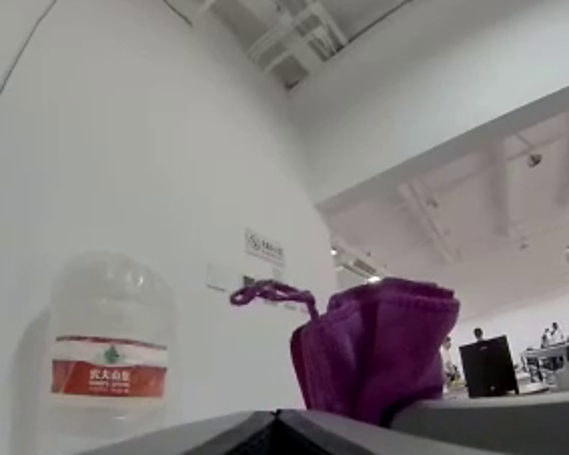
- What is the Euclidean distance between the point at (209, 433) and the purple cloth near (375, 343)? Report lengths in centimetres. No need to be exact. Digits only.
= 7
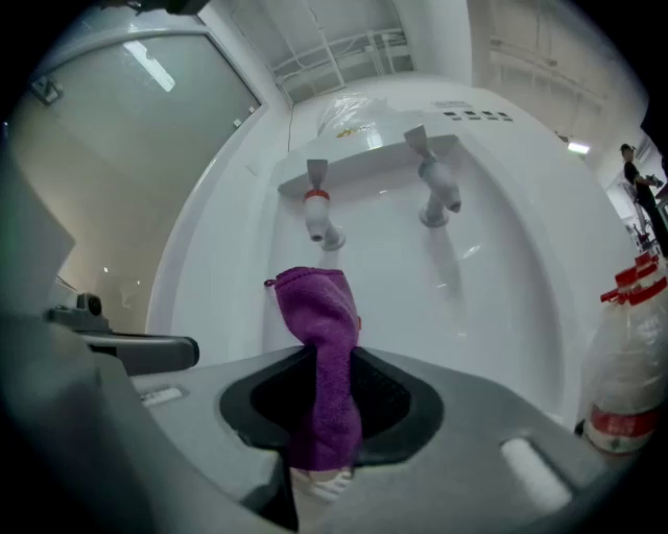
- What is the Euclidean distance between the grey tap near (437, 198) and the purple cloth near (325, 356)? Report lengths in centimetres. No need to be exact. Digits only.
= 14
